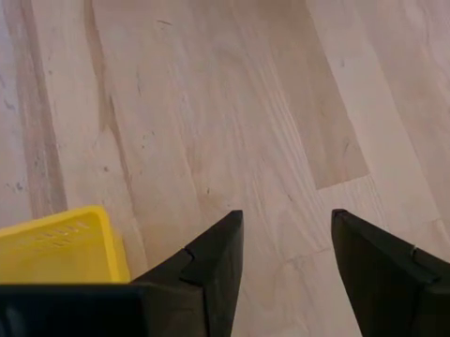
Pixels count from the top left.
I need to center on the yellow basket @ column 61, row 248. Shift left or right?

left

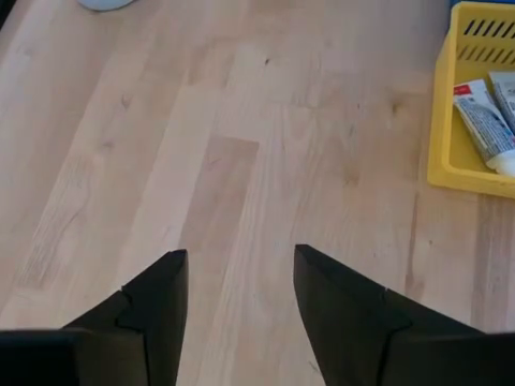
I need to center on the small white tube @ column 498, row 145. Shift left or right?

right

